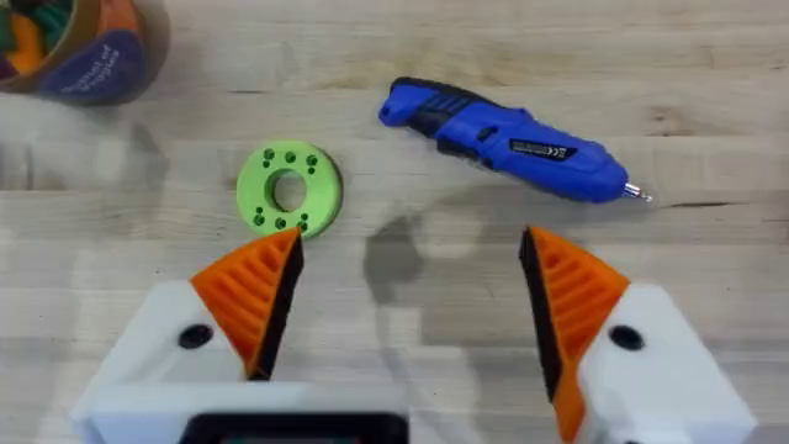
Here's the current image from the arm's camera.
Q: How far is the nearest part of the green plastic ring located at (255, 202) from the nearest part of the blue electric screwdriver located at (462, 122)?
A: 2 inches.
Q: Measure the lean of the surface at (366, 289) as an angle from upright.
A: 90 degrees.
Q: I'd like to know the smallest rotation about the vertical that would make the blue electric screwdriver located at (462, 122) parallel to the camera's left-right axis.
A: 22 degrees.
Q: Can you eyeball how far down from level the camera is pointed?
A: 84 degrees.
